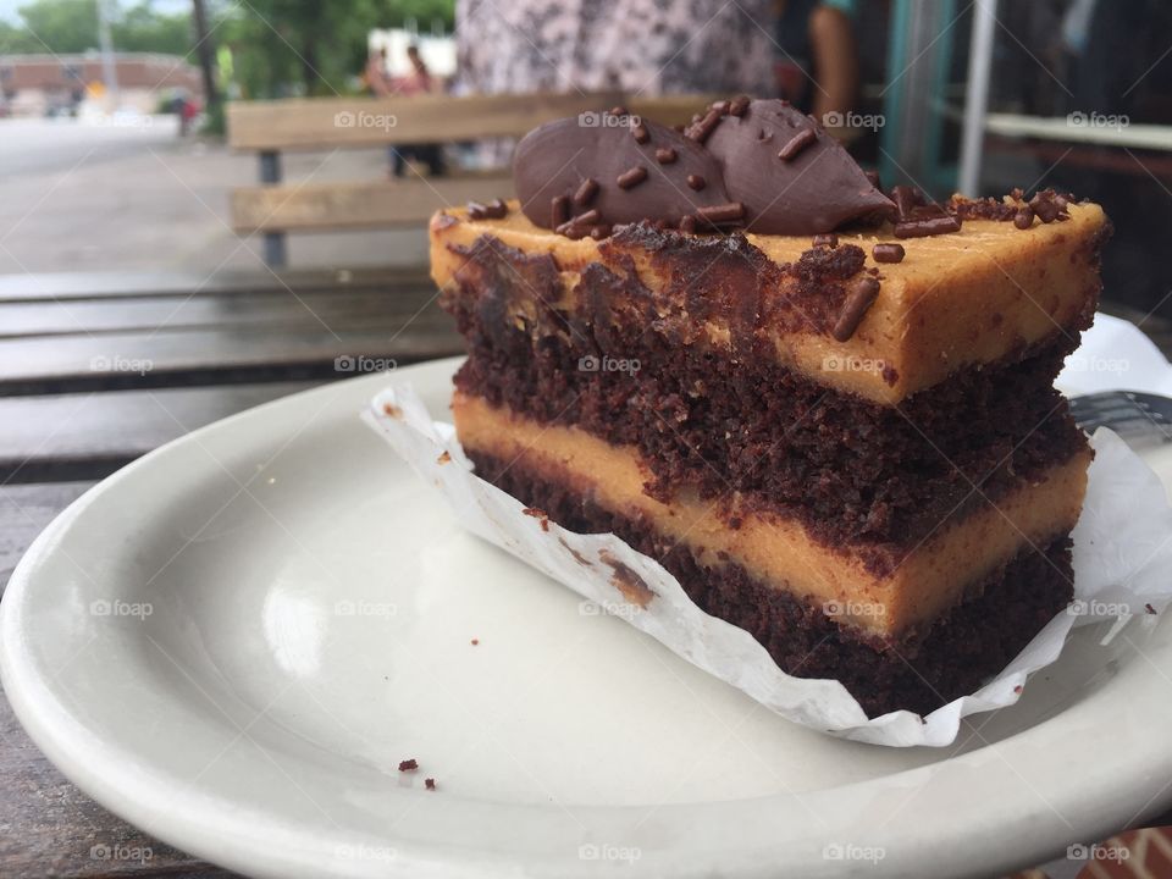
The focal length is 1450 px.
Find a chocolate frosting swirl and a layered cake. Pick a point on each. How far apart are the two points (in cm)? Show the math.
Chocolate frosting swirl: at (712, 154), depth ≈ 24.3 cm
Layered cake: at (783, 386), depth ≈ 22.7 cm
Offset across the image ≈ 4.1 cm
Depth offset = 24.3 − 22.7 = 1.6 cm
Total distance = √(offset across the image² + depth offset²) = √(4.1² + 1.6²) = 4.4 cm
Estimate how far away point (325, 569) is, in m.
0.259
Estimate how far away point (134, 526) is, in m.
0.249
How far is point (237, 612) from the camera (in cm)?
24.7
